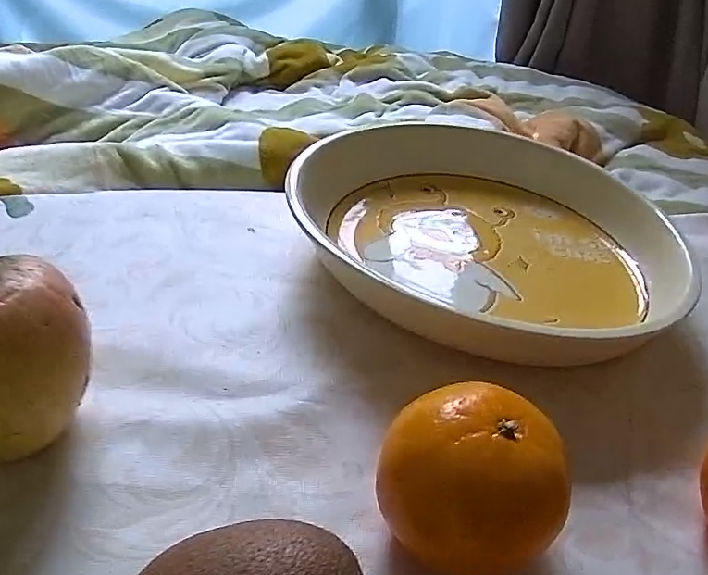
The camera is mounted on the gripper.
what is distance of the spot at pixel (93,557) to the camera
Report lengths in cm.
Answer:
~17.8 centimeters
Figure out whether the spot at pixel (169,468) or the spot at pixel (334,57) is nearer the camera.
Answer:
The spot at pixel (169,468)
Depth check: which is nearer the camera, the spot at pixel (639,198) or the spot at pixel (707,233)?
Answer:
The spot at pixel (639,198)
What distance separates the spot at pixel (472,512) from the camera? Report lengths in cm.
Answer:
~16.8 centimeters
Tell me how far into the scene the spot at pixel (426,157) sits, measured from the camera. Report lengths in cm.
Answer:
~38.6 centimeters
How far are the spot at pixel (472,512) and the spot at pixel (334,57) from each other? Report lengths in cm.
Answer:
~108.3 centimeters
